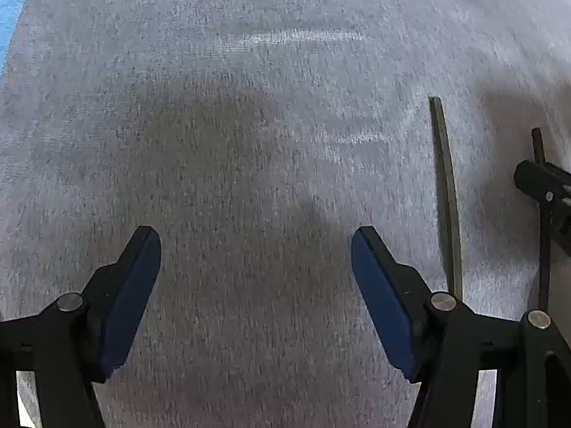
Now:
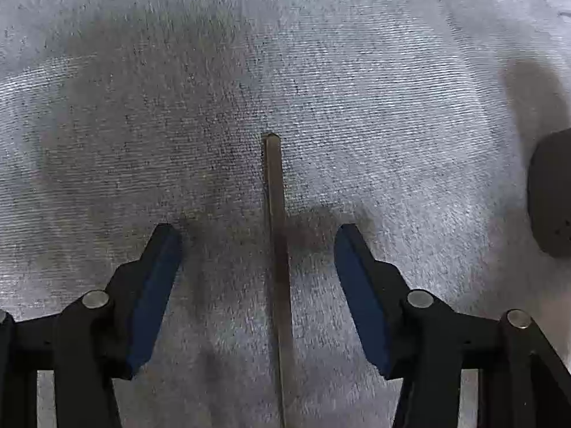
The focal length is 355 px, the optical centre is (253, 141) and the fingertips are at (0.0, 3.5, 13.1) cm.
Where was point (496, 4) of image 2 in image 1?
[549, 46]
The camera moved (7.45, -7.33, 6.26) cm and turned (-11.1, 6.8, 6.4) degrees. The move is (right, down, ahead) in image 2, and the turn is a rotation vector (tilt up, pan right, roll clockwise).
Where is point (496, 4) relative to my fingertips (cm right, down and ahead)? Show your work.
In image 1: (549, 46)
Lens distortion: too large to triangulate
Depth by eye ≈ 17.3 cm
Right of the camera ≈ 15.4 cm
Down from the camera ≈ -8.7 cm
Offset = (right, down, depth) - fingertips = (15.4, -8.7, 17.3) - (0.0, 3.5, 13.1) = (15.4, -12.2, 4.2) cm
Is that point where the fingertips would close? no
